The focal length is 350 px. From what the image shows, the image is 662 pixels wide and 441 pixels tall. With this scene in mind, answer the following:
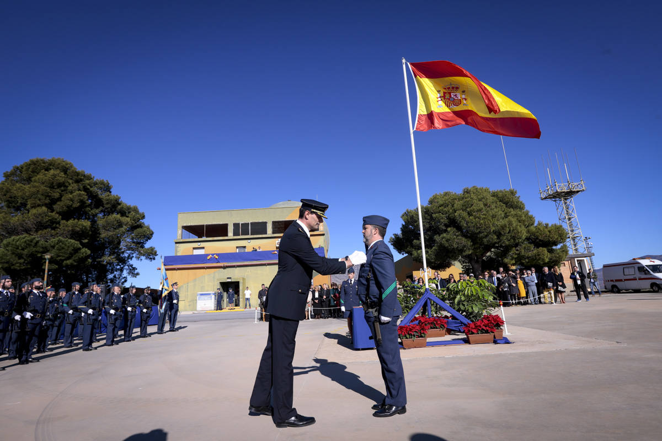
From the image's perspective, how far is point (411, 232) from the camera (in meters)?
34.7

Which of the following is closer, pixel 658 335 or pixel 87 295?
pixel 658 335

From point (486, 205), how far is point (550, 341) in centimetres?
2529

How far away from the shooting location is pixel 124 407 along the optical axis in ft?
13.3

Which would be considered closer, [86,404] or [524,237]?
[86,404]

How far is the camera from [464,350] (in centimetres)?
645

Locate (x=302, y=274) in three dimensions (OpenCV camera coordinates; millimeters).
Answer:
(-302, 560, 3652)

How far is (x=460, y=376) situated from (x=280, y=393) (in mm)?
2533

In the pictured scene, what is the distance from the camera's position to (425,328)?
283 inches

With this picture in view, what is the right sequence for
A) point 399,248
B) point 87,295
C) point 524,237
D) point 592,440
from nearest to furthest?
point 592,440, point 87,295, point 524,237, point 399,248

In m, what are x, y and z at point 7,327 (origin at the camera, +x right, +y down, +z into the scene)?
(-7.94, 2.64, 8.62)

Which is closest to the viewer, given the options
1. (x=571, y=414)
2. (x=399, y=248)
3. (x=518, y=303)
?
(x=571, y=414)

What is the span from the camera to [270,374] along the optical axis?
3.57 meters

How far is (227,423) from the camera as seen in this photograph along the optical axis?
10.9 ft

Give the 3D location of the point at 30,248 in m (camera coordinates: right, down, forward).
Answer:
(-22.31, 2.07, 25.98)

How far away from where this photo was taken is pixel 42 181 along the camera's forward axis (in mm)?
29953

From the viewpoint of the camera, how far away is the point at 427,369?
5137 millimetres

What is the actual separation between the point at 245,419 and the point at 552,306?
53.9ft

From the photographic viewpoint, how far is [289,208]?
40.1 m

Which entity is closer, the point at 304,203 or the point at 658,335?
the point at 304,203

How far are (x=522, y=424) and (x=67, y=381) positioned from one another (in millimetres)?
6663

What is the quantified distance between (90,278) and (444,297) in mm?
38648

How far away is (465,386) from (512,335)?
14.7 feet
